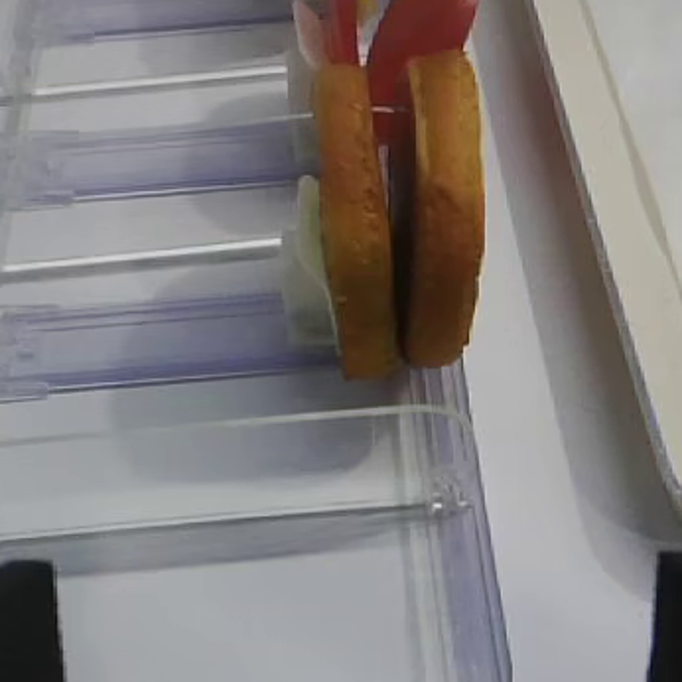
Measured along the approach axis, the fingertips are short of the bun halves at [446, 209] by 15.7 centimeters.
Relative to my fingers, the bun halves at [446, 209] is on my right.
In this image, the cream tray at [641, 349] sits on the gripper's right.
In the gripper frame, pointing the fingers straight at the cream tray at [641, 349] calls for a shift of 10.2 centimeters to the right and 3.5 centimeters down.
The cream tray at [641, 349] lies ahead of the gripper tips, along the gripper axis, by 21.2 centimeters.
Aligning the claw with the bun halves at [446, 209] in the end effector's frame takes 2.7 centimeters to the right and 2.3 centimeters up.
